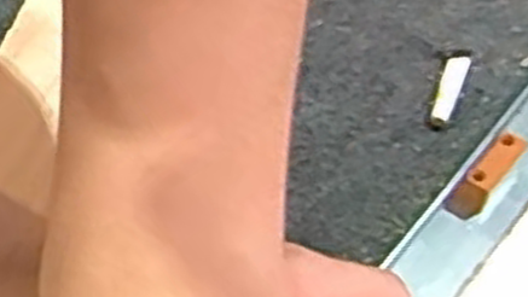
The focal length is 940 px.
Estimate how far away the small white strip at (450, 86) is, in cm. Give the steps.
Opposite edges: (460, 54), (436, 127)
Physical size ≈ 3.4 cm
Apparent size = √((460 − 436)² + (127 − 54)²) = 77 px
Depth = focal length × physical size ÷ apparent size = 940 × 3.4 ÷ 77 = 41.5 cm
